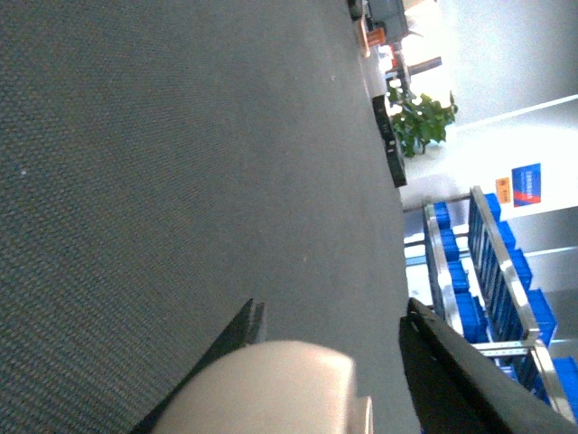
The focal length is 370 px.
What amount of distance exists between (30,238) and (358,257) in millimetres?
467

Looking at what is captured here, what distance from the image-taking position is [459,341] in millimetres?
79

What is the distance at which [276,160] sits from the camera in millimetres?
305

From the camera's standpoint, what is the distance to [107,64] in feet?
0.473

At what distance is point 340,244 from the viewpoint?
0.446 m

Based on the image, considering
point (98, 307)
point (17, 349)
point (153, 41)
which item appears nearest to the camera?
point (17, 349)

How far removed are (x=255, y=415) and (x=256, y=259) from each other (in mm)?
173

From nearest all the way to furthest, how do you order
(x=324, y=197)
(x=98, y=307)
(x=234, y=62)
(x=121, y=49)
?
(x=98, y=307) < (x=121, y=49) < (x=234, y=62) < (x=324, y=197)

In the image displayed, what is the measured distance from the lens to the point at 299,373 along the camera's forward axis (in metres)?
0.073

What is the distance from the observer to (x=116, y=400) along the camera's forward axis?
12.0 cm

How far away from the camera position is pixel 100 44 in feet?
0.470

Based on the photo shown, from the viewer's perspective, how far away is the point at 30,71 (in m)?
0.114

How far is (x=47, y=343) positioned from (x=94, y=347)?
16mm

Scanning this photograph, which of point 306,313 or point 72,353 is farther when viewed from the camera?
point 306,313

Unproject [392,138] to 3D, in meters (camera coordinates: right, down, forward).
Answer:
(0.324, -0.288, 1.244)

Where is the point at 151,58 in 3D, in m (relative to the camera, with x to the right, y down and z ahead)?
(-0.071, -0.079, 0.172)

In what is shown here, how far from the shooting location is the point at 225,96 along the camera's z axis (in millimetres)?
239

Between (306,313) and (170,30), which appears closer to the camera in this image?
(170,30)

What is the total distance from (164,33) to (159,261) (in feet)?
0.395

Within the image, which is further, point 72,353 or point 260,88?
point 260,88

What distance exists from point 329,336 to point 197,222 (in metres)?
0.209

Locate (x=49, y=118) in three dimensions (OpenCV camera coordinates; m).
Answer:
(-0.082, -0.034, 0.117)

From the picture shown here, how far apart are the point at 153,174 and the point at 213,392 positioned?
0.373 ft
